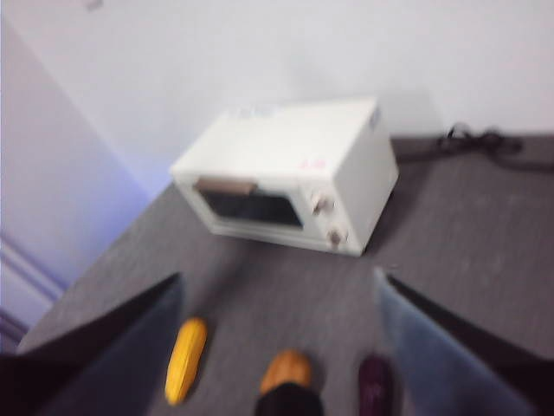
Give the lateral move that would center the gripper on the ball at pixel 286,371. Give it in meters. Reply in plain English.
Roughly 0.004 m to the right for the ball at pixel 286,371.
In the wrist cam view, is the ball at pixel 286,371 up or down from where the gripper points, and by how much, in meters? Tell me briefly.
Should be 0.320 m down.
find the forward offset of the ball at pixel 286,371 from the fingertips along the tool axis
Give it in meters. Tell me briefly.
Around 0.291 m forward.
